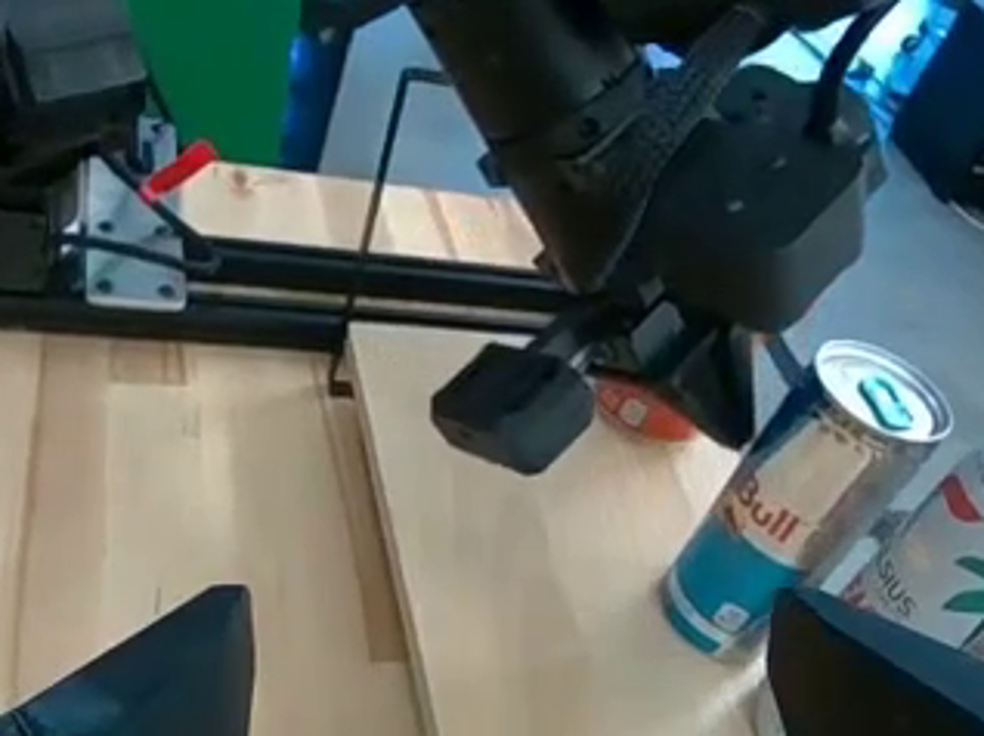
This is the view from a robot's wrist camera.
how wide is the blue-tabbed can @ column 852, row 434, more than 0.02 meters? Yes.
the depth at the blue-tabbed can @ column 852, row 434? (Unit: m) 0.352 meters.
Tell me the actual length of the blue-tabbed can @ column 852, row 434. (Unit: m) 0.141 meters.
